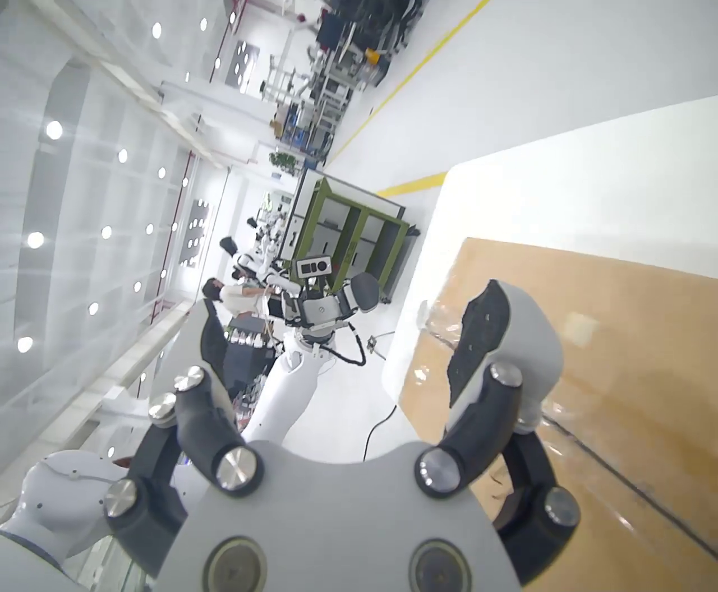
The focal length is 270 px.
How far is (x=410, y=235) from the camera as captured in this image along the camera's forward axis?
1.951 metres

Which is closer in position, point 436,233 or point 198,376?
point 198,376

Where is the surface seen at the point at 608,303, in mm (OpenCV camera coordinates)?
(175, 11, 168)

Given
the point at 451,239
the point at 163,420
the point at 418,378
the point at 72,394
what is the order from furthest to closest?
the point at 72,394 → the point at 451,239 → the point at 418,378 → the point at 163,420

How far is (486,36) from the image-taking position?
5.536 feet

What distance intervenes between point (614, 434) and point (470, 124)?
6.529ft

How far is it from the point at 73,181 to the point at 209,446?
579.6 centimetres

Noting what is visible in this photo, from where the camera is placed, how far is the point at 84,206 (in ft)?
13.244

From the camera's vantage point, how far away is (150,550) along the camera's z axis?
0.161ft

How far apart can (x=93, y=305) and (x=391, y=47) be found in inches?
251.13

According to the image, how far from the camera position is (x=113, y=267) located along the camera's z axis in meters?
4.889

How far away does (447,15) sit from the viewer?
2280mm

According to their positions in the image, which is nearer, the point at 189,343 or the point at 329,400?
the point at 189,343

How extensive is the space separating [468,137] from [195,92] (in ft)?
19.909

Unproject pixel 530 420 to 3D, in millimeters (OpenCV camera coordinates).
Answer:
(50, 37, 71)

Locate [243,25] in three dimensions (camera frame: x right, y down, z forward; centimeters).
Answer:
(-237.5, -582.1, 545.2)

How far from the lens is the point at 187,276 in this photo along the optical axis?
6.584 m

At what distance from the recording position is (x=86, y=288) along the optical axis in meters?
4.351

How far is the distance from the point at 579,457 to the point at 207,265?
754.5 cm

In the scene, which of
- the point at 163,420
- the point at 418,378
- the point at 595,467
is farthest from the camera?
the point at 418,378

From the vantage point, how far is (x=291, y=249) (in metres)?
2.035

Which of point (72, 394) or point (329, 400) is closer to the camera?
point (329, 400)

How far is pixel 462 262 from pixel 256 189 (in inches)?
287.34
